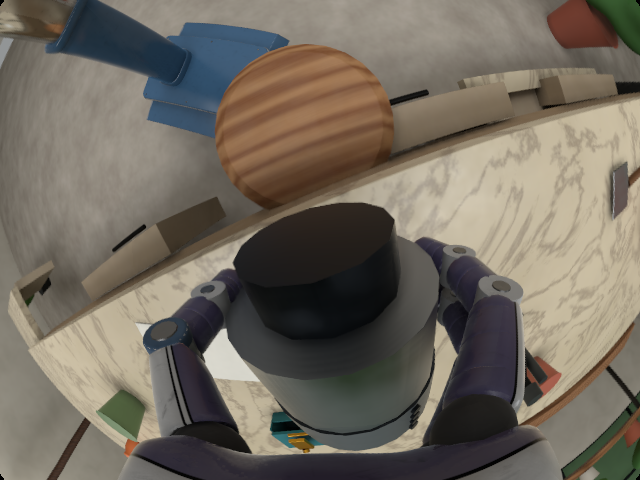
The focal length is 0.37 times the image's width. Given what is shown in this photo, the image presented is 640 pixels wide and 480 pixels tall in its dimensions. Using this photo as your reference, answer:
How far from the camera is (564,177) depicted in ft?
0.808

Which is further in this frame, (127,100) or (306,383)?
(127,100)

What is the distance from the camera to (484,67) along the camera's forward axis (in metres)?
0.861

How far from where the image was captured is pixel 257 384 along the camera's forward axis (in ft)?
1.317

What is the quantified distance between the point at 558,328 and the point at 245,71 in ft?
3.205

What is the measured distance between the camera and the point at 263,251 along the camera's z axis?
94 millimetres

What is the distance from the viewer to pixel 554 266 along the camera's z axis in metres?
0.303

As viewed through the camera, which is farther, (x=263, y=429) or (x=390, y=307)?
(x=263, y=429)

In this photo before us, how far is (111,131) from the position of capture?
101.3 cm

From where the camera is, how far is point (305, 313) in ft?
0.239

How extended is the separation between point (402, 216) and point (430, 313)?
0.225 metres

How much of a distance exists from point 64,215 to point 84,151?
2.261 feet

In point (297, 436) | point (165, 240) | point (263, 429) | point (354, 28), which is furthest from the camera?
point (354, 28)

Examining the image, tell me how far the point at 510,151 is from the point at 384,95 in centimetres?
29.2

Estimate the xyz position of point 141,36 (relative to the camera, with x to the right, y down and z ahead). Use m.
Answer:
(-0.546, -0.623, 0.388)

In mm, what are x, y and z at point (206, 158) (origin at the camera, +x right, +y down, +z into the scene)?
(-589, -423, 1094)

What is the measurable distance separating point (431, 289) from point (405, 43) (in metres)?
1.335

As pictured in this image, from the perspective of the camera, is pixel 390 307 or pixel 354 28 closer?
pixel 390 307

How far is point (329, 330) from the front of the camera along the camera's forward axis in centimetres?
7.5

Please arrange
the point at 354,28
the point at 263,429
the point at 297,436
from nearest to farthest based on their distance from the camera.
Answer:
the point at 297,436, the point at 263,429, the point at 354,28

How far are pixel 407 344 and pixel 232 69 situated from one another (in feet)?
3.348

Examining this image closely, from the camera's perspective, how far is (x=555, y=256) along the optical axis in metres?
0.296

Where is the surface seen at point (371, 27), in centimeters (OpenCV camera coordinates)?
(25.8, -106.4, 84.2)
